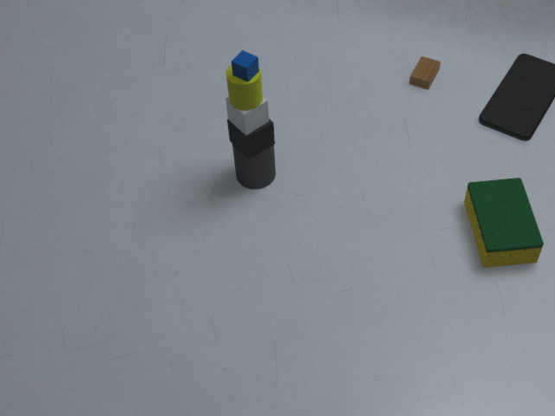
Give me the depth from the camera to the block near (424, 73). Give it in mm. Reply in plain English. I'd estimate 1123 mm.
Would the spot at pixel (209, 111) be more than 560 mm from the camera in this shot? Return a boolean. True
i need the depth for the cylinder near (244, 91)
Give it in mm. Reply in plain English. The depth is 904 mm.
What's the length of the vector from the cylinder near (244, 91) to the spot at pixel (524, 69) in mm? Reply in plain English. approx 433 mm
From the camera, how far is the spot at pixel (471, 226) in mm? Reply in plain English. Somewhere near 980 mm.
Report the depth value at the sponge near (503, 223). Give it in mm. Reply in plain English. I'd estimate 941 mm.
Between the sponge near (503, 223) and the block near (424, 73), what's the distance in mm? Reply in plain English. About 273 mm, straight-line.
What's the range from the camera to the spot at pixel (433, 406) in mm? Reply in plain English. Approximately 850 mm.
